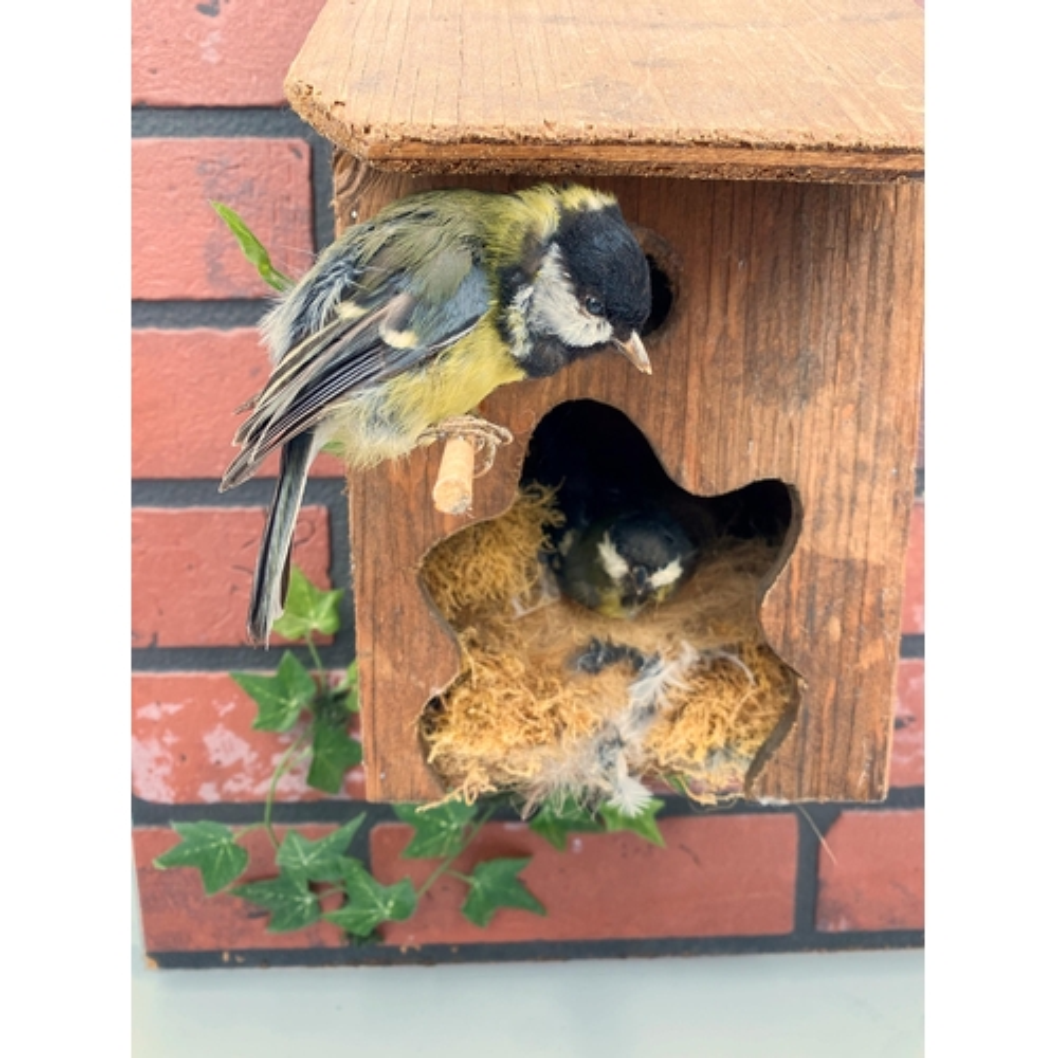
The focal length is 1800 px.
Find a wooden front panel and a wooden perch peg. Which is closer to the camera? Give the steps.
Wooden front panel: at (718, 426), depth ≈ 54.1 cm
Wooden perch peg: at (455, 477), depth ≈ 48.0 cm
Compare the depths: 48.0 < 54.1
Closer to the camera: wooden perch peg
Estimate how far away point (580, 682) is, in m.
0.59
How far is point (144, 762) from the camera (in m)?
0.72
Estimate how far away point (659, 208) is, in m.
0.52
